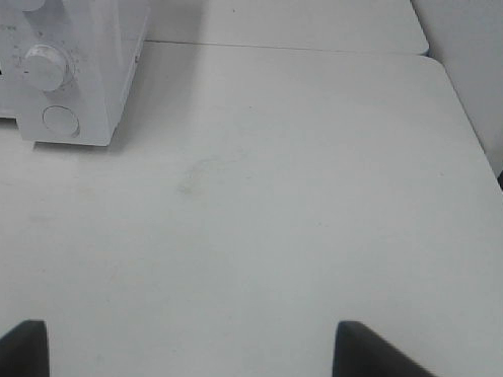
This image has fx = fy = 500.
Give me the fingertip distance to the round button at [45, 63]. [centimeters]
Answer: It's 38.3cm.
